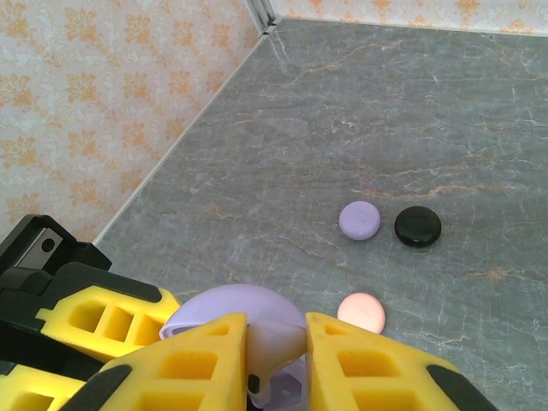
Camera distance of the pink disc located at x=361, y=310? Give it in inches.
approximately 13.8 in

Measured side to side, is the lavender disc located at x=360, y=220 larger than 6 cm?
no

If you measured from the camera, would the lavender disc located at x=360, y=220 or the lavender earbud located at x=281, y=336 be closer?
the lavender earbud

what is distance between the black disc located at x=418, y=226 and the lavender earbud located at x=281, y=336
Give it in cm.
approximately 32.2 cm

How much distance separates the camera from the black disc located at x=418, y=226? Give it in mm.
approximately 370 mm

